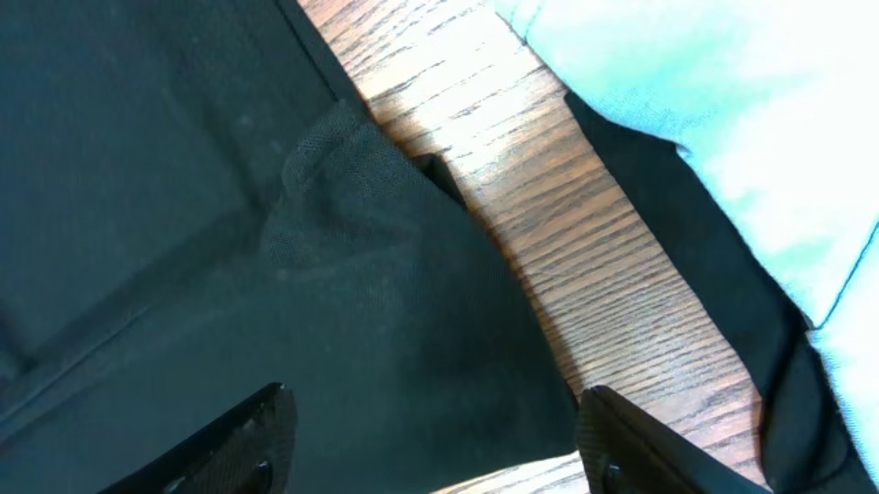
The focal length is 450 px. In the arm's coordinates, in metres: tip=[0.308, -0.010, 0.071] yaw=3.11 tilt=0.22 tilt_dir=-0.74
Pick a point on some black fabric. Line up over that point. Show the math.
Black fabric: at (811, 459)
Spot straight below the gripper: (470, 280)
Offset right in the image ≈ 0.122 m
Offset up in the image ≈ -0.054 m
Image right, in the arm's axes = (cos(yaw), sin(yaw)) = (cos(3.11), sin(3.11)) = (-1.000, 0.032)
Image up, in the arm's axes = (-sin(yaw), cos(yaw)) = (-0.032, -1.000)
Move = offset right × image right + offset up × image up = 0.122 × (-1.000, 0.032) + (-0.054) × (-0.032, -1.000) = (-0.120, 0.058) m
Target = tip + move = (0.308, -0.010) + (-0.120, 0.058) = (0.188, 0.048) m
Length of the move = √((-0.120)² + 0.058²) = 0.133 m
Lined up before moving (within 0.02 m)? 0.133 ≥ 0.02, so no
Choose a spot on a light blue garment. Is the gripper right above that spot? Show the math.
Light blue garment: at (739, 77)
Spot straight below the gripper: (470, 280)
Offset right in the image ≈ 0.075 m
Offset up in the image ≈ 0.071 m
Image right, in the arm's axes = (cos(yaw), sin(yaw)) = (cos(3.11), sin(3.11)) = (-1.000, 0.032)
Image up, in the arm's axes = (-sin(yaw), cos(yaw)) = (-0.032, -1.000)
Move = offset right × image right + offset up × image up = 0.075 × (-1.000, 0.032) + 0.071 × (-0.032, -1.000) = (-0.077, -0.069) m
Target = tip + move = (0.308, -0.010) + (-0.077, -0.069) = (0.231, -0.079) m
Length of the move = √((-0.077)² + (-0.069)²) = 0.103 m
Lined up (within 0.02 m)? 0.103 ≥ 0.02, so no
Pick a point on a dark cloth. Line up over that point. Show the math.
Dark cloth: at (239, 254)
Spot straight below the gripper: (470, 280)
Offset right in the image ≈ -0.097 m
Offset up in the image ≈ 0.004 m
Image right, in the arm's axes = (cos(yaw), sin(yaw)) = (cos(3.11), sin(3.11)) = (-1.000, 0.032)
Image up, in the arm's axes = (-sin(yaw), cos(yaw)) = (-0.032, -1.000)
Move = offset right × image right + offset up × image up = -0.097 × (-1.000, 0.032) + 0.004 × (-0.032, -1.000) = (0.097, -0.007) m
Target = tip + move = (0.308, -0.010) + (0.097, -0.007) = (0.405, -0.017) m
Length of the move = √(0.097² + (-0.007)²) = 0.097 m
Lined up before moving (within 0.02 m)? 0.097 ≥ 0.02, so no
